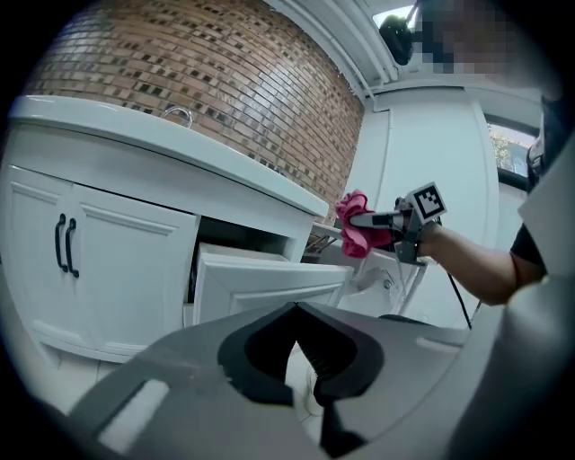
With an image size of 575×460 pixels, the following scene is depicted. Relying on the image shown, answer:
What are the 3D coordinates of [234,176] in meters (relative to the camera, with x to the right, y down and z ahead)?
(-0.113, -0.113, 0.252)

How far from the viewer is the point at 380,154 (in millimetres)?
1117

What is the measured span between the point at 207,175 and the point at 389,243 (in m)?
0.411

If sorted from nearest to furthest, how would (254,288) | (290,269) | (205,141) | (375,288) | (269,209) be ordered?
(254,288)
(290,269)
(205,141)
(269,209)
(375,288)

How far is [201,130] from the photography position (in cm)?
51.3

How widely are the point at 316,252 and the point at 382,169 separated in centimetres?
102.0

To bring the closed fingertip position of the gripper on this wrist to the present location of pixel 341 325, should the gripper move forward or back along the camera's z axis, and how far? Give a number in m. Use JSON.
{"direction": "back", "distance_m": 0.044}

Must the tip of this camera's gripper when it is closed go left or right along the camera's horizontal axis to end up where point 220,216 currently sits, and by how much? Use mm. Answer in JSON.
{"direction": "left", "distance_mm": 165}

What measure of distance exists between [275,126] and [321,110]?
0.521 metres

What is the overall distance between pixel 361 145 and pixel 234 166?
5.286 ft

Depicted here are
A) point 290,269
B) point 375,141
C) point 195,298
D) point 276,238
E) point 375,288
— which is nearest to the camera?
point 195,298

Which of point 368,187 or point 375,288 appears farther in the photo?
point 368,187

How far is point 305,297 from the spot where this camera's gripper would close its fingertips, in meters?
0.105

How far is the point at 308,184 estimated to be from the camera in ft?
3.375

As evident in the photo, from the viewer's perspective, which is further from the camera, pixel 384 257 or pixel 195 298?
pixel 384 257

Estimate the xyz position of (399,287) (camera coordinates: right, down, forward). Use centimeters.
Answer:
(57.9, 29.7, 58.0)

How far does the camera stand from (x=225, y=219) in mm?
292

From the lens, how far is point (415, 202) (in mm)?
189

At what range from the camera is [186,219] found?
0.779ft

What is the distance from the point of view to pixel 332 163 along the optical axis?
3.708 ft

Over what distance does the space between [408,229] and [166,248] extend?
476 millimetres

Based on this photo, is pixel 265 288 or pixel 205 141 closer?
pixel 265 288

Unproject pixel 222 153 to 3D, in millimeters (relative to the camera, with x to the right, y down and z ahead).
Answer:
(-128, -148, 217)

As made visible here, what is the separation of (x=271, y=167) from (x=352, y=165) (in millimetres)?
996

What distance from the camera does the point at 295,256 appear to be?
449 millimetres

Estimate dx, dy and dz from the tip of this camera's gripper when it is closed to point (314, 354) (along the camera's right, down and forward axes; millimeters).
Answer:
(9, 36, -32)

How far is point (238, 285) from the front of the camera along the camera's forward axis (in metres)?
0.119
